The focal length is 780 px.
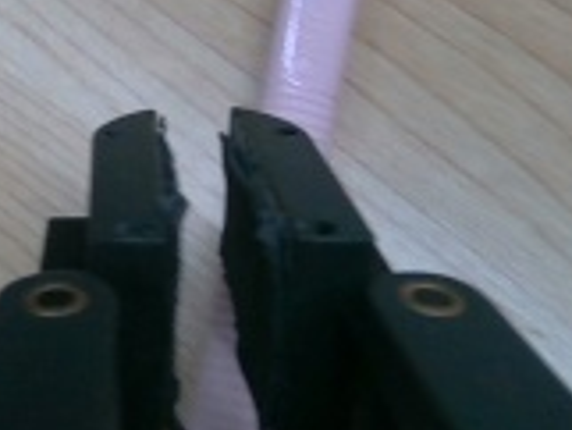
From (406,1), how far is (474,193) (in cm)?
3.8

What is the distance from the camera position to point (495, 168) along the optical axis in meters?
0.138

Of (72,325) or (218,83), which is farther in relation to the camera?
(218,83)

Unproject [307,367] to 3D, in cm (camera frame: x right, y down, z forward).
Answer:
(0.2, 1.5, 7.9)

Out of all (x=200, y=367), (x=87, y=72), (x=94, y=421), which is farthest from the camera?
(x=87, y=72)

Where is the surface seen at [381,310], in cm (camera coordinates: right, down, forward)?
(0.8, 0.8, 7.3)

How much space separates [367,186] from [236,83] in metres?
0.029

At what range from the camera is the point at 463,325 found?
72mm

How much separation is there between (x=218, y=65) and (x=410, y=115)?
1.36 inches

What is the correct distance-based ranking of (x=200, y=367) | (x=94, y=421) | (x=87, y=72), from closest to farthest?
(x=94, y=421), (x=200, y=367), (x=87, y=72)

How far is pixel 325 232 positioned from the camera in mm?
79

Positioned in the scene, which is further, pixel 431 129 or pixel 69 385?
pixel 431 129

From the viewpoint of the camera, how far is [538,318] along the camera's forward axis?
13.1cm

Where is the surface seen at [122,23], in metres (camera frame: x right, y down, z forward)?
(-0.031, -0.036, 0.141)

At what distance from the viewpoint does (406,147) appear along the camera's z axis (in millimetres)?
138

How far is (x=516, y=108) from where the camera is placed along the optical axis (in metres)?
0.142

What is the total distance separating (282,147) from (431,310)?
0.090ft

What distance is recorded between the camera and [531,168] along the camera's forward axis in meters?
0.139

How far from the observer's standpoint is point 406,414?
6.6 cm

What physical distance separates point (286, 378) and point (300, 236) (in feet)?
0.046

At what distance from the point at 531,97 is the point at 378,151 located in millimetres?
28

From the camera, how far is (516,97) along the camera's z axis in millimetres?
143

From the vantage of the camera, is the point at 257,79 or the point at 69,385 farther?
the point at 257,79
